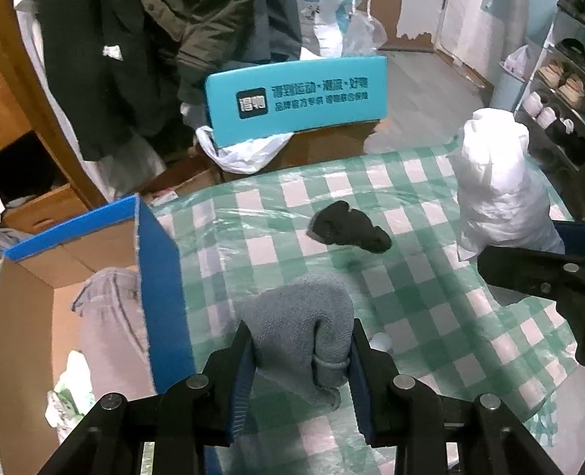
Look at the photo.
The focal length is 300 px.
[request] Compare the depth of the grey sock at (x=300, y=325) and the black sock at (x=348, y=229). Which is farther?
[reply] black sock
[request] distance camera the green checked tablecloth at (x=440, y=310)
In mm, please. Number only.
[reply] 306
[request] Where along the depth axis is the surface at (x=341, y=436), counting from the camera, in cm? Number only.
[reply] 23.1
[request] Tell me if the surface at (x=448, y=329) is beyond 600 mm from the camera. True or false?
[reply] false
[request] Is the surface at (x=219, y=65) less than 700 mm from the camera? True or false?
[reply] true
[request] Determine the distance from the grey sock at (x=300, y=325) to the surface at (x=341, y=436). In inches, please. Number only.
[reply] 8.5
